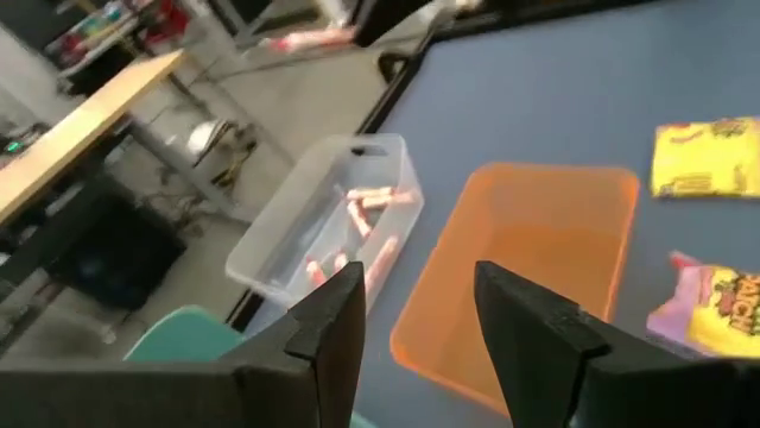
Distance, please: fingertips to the yellow Sour Patch packet located at (705,162). Answer in a sentence.
Distance from the claw tips to the yellow Sour Patch packet located at (705,162) is estimated at 324 mm.
